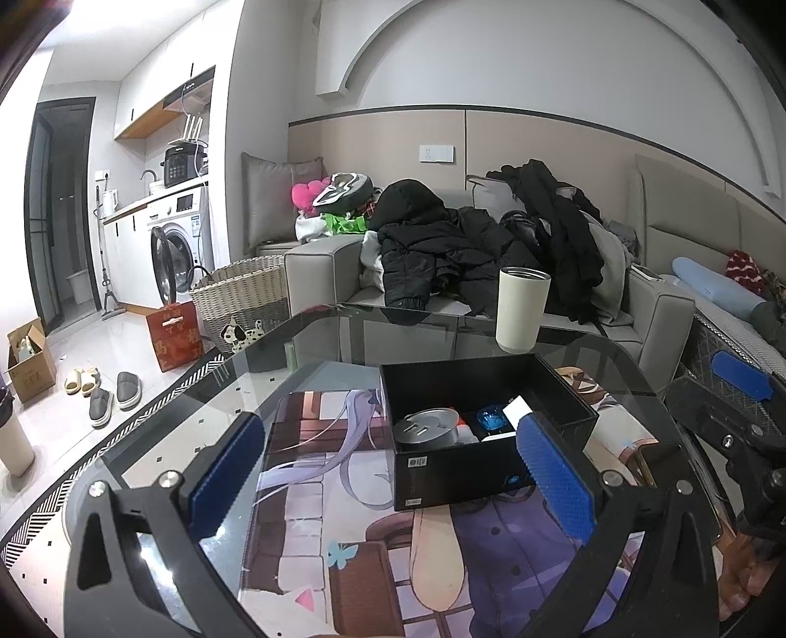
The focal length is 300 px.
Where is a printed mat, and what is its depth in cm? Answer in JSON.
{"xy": [315, 471], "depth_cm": 24.7}
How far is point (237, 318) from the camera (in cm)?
107.0
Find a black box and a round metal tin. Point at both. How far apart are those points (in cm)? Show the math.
Black box: pixel (484, 471), depth ~ 20.3 cm
Round metal tin: pixel (426, 430), depth ~ 22.8 cm
Gap in the image plane ~ 5.2 cm
Depth gap = 22.8 - 20.3 = 2.5 cm
Total distance = sqrt(gap in the image plane**2 + depth gap**2) = sqrt(5.2**2 + 2.5**2) = 5.8 cm
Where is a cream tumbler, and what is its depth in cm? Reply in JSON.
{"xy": [521, 309], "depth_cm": 42.7}
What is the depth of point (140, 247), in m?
1.55
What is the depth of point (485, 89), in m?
1.13
